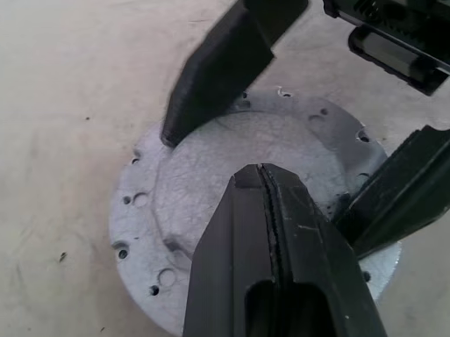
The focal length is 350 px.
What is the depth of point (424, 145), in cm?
8.5
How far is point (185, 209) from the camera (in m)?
0.115
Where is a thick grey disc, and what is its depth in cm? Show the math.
Location: (171, 189)
Edges: (118, 268), (329, 102)
Size in pixels = √((329 − 118)² + (268 − 102)²) = 268 px
True size ≈ 9.8 cm
Distance = focal length × true size / size in pixels = 350 × 9.8 / 268 = 12.8 cm
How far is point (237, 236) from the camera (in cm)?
6.4
